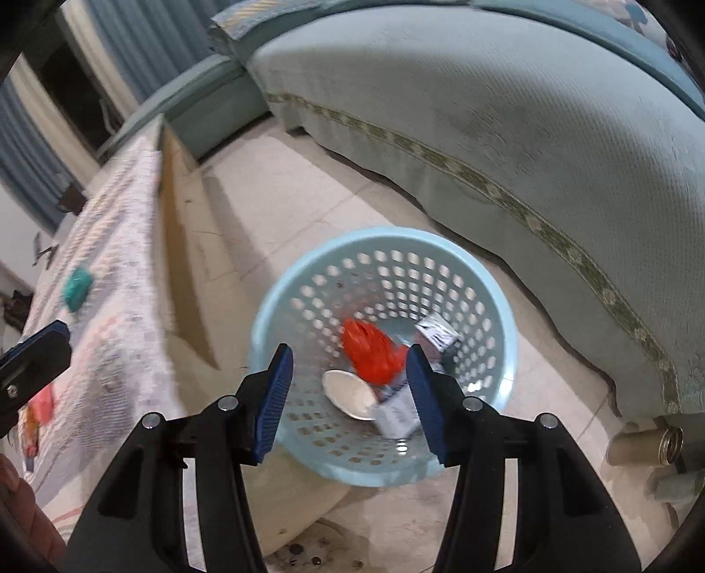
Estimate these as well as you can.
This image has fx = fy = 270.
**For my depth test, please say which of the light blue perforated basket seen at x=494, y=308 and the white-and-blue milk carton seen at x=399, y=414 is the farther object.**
It's the white-and-blue milk carton.

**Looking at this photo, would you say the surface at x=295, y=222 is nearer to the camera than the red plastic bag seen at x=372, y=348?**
No

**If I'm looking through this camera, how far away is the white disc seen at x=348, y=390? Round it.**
Around 37 cm.

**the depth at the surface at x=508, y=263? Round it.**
About 45 cm.

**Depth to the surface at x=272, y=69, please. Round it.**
It's 65 cm away.

